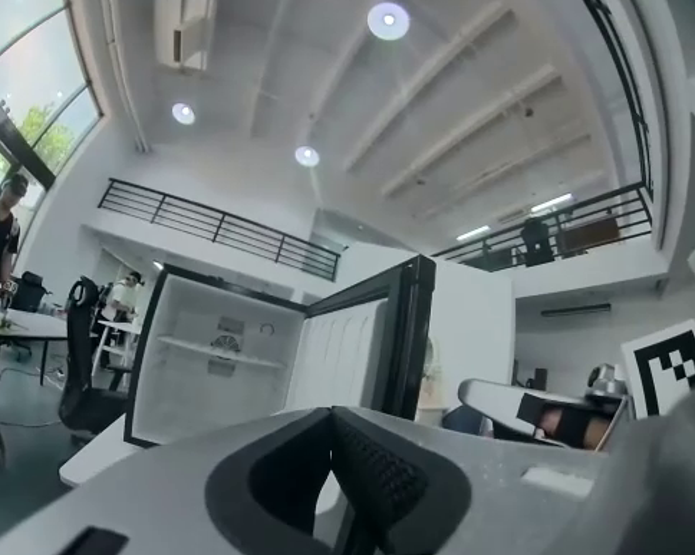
Input: What's farther from the viewpoint: point [190, 152] or point [405, 188]? Reply in plain English.
Output: Point [405, 188] is the more distant one.
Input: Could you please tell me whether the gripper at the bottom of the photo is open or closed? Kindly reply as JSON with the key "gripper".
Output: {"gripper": "closed"}
Input: Looking at this photo, what's the depth of the fridge at [211, 357]? Answer in feet. Reply in plain English.
Output: Close to 2.0 ft.
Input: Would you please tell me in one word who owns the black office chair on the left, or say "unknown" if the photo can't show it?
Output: Unknown
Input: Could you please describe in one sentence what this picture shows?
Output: The picture shows a bright, high-ceilinged room with a small fridge standing with its door open, black office chairs and people on the left, and railed upper levels behind.
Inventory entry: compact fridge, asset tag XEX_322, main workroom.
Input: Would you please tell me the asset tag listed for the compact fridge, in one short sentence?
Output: The asset tag listed for the compact fridge is XEX_322.
